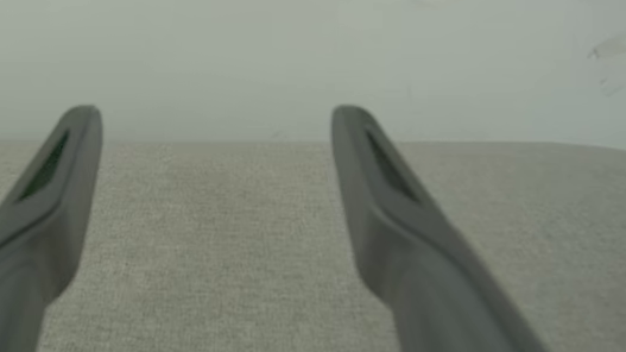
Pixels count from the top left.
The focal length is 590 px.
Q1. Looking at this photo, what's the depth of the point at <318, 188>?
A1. It's roughly 42.1cm from the lens.

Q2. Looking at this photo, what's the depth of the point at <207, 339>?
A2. It's roughly 29.1cm from the lens.

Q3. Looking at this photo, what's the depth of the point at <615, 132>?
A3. It's roughly 71.5cm from the lens.

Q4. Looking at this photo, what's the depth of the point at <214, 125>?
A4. It's roughly 67.5cm from the lens.

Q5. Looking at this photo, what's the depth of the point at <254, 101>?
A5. It's roughly 66.5cm from the lens.

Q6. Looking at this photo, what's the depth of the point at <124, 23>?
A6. It's roughly 60.6cm from the lens.

